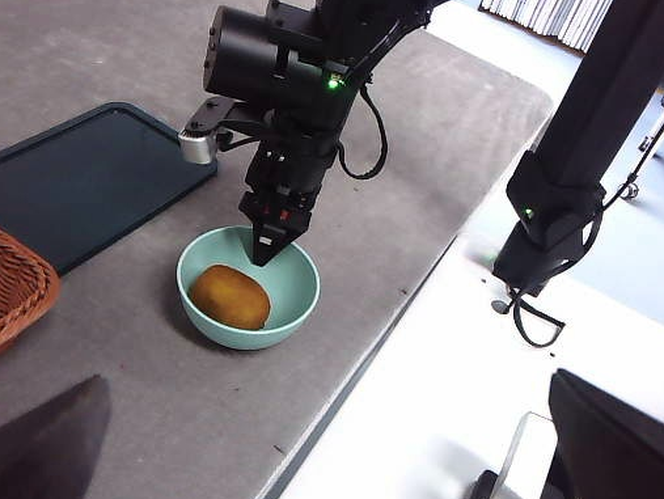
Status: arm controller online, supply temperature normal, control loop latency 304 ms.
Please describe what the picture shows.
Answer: The picture shows a black robotic arm reaching into a pale green bowl that holds a brown, oval object, on a grey surface with a dark tray and part of a woven basket nearby.
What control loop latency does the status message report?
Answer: 304 ms
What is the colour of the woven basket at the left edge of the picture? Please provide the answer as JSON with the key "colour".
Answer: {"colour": "reddish-brown"}
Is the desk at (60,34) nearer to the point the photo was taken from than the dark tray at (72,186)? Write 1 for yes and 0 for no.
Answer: 0
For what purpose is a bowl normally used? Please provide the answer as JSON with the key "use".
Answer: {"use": "holding food or other items"}
